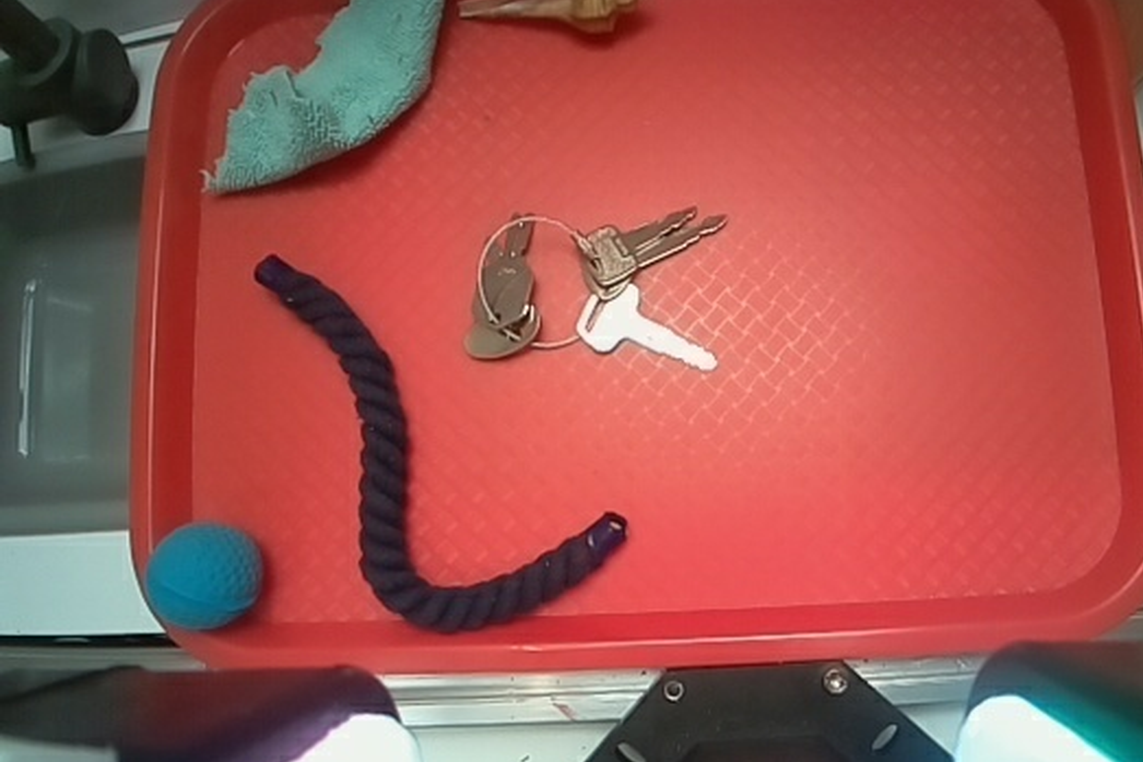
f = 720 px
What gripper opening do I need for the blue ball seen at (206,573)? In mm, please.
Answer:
40
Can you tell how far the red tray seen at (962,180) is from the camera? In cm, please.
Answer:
28.3
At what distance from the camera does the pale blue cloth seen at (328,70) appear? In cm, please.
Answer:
27.1
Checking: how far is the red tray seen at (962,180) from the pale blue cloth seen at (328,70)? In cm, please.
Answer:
25.4
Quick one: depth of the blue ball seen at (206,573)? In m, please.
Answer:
0.254
